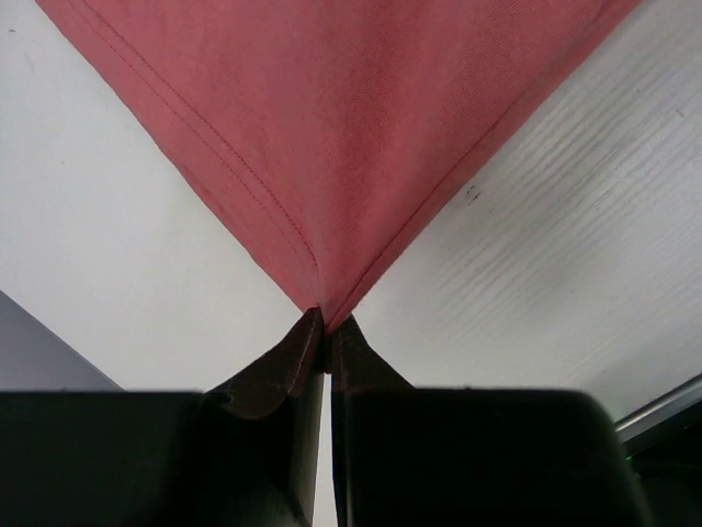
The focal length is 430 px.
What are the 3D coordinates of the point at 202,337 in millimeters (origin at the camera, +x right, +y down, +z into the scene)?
(-98, 45, 289)

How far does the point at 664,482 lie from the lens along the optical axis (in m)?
0.205

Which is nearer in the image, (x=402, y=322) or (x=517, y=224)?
(x=517, y=224)

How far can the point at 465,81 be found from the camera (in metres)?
0.181

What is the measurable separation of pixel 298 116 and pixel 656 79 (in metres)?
0.148

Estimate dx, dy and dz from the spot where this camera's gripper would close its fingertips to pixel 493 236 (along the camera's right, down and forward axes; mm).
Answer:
(75, -33, 54)

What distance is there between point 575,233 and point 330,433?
0.183 metres

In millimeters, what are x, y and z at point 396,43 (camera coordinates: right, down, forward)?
(21, -97, 182)

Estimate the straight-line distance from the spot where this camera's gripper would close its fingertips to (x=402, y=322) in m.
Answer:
0.095

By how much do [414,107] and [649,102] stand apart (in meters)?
0.092

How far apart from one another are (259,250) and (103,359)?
18.6 cm

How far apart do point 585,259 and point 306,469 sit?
0.582 ft

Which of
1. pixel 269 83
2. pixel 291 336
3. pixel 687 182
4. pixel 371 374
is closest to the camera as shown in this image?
pixel 371 374

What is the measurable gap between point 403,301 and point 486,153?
0.087 m

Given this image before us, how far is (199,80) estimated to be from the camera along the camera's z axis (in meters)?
0.211

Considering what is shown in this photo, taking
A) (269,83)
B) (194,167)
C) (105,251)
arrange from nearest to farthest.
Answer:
(269,83) < (194,167) < (105,251)

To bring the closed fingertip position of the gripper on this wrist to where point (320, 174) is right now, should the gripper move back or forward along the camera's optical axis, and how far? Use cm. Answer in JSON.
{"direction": "forward", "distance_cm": 5.6}

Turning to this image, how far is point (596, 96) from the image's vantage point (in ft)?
0.556

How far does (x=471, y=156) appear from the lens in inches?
7.48

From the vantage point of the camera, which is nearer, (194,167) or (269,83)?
(269,83)

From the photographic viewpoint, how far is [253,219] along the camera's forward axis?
9.04 inches

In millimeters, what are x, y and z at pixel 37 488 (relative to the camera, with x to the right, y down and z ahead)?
(-22, 15, 30)

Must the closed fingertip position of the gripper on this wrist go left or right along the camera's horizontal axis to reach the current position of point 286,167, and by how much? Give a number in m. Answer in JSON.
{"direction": "left", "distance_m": 0.025}

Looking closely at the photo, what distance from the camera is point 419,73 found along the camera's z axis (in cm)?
18.5

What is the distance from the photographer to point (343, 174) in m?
0.201

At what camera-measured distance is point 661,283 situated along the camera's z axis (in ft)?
0.618
